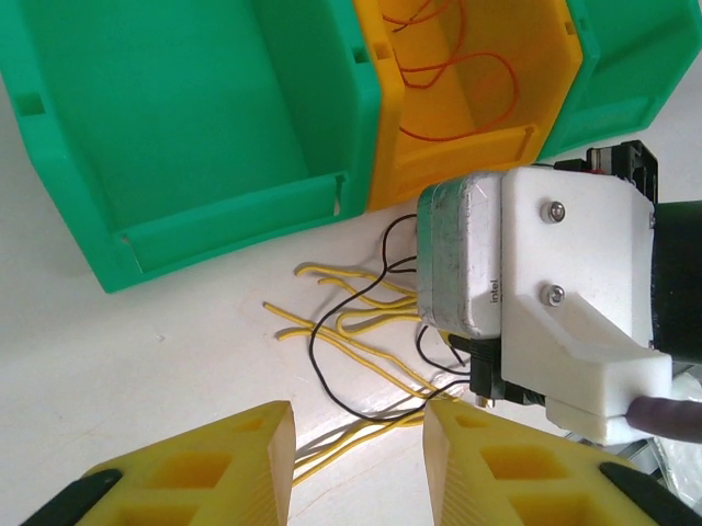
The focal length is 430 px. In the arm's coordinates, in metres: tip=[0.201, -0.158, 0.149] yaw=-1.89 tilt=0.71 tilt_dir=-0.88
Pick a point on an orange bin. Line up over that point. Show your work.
Orange bin: pixel (510, 52)
Spot straight below the gripper: (248, 366)
Offset right in the picture ≈ 0.134 m
Offset up in the picture ≈ 0.172 m
Picture right, in the arm's axes = (cos(yaw), sin(yaw)) = (cos(-1.89), sin(-1.89)) = (-0.314, -0.949)
Picture up, in the arm's axes = (-sin(yaw), cos(yaw)) = (0.949, -0.314)
Move = offset right × picture right + offset up × picture up = 0.134 × (-0.314, -0.949) + 0.172 × (0.949, -0.314) = (0.121, -0.181) m
Goal = tip + move = (0.201, -0.158) + (0.121, -0.181) = (0.322, -0.339) m
Distance to move = √(0.121² + (-0.181)²) = 0.218 m
Lined up already (within 0.02 m)? 0.218 ≥ 0.02, so no
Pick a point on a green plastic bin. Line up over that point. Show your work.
Green plastic bin: pixel (195, 130)
Spot straight below the gripper: (248, 366)
Offset right in the picture ≈ -0.029 m
Offset up in the picture ≈ 0.117 m
Picture right, in the arm's axes = (cos(yaw), sin(yaw)) = (cos(-1.89), sin(-1.89)) = (-0.314, -0.949)
Picture up, in the arm's axes = (-sin(yaw), cos(yaw)) = (0.949, -0.314)
Move = offset right × picture right + offset up × picture up = -0.029 × (-0.314, -0.949) + 0.117 × (0.949, -0.314) = (0.120, -0.009) m
Goal = tip + move = (0.201, -0.158) + (0.120, -0.009) = (0.321, -0.167) m
Distance to move = √(0.120² + (-0.009)²) = 0.120 m
Lined up already (within 0.02 m)? 0.120 ≥ 0.02, so no
